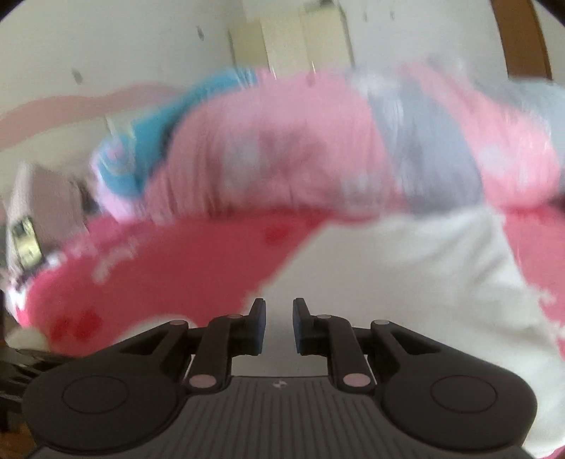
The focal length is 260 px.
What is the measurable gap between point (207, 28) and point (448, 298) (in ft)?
7.960

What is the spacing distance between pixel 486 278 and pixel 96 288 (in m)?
0.480

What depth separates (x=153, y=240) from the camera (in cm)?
45.5

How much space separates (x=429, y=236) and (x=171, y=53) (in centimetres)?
192.1

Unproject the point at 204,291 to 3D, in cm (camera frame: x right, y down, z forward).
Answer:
(-8.7, 5.6, 28.7)

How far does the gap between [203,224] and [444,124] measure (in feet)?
1.497

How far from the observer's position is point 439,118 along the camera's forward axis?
30.8 cm

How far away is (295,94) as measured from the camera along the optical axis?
0.382 m

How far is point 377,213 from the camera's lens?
0.423 m

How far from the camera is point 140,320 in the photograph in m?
0.250

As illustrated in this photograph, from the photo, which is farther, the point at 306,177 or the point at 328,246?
the point at 306,177

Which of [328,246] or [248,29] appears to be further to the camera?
[248,29]

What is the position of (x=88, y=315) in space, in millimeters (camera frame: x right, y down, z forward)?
(-250, 94, 264)

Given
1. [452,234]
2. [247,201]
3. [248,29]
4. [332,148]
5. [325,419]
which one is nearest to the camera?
[325,419]

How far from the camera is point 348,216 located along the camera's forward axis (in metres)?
0.433

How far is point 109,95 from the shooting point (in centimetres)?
102.5

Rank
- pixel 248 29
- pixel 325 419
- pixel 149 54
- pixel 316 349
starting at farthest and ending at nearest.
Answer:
pixel 248 29, pixel 149 54, pixel 316 349, pixel 325 419

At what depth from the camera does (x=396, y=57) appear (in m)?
1.816

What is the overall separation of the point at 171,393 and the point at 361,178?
397mm

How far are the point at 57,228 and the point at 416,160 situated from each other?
0.911 m

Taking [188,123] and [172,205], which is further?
[172,205]

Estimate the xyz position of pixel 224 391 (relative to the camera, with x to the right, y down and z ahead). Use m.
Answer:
(-0.013, 0.033, 0.052)

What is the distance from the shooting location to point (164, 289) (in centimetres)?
30.1
